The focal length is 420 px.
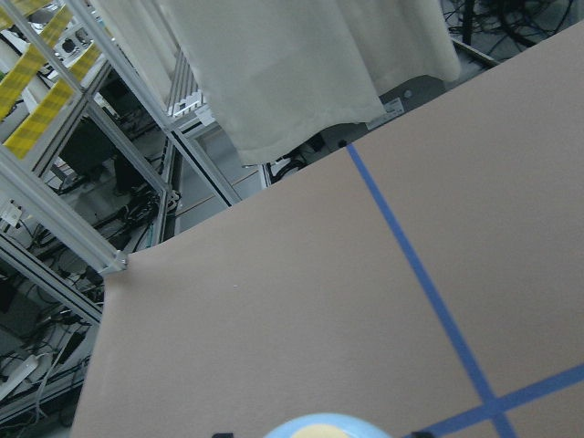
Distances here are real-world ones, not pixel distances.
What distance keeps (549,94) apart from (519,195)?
15.6cm

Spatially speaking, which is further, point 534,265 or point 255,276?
point 255,276

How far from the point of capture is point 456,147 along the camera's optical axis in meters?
0.481

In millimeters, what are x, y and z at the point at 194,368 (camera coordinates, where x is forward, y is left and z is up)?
(434, 100, -151)

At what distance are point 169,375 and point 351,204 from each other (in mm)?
273

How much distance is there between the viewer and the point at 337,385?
1.155ft

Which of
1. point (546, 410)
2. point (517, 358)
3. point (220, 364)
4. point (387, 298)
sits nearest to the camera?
point (546, 410)

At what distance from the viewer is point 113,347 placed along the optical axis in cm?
51.2

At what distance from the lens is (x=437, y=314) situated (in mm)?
354

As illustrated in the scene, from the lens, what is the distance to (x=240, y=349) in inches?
16.64

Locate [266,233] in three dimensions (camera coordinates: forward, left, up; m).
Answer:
(0.533, 0.032, -0.016)

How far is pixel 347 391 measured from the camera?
13.57 inches

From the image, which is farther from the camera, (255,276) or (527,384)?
(255,276)

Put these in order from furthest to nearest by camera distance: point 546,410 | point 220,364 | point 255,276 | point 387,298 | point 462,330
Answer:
point 255,276, point 220,364, point 387,298, point 462,330, point 546,410

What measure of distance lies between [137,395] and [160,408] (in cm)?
4.0

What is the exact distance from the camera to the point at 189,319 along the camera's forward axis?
0.488 m

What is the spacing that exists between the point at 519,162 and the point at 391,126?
0.619ft

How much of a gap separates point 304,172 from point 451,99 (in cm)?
21.4

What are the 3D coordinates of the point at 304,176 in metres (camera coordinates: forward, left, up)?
(0.584, -0.017, 0.061)

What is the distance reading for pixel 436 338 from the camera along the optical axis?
0.341 meters

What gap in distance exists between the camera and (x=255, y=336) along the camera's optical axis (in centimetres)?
42.6

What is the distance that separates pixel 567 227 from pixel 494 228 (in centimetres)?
5.6

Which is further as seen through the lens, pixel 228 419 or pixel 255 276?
pixel 255 276
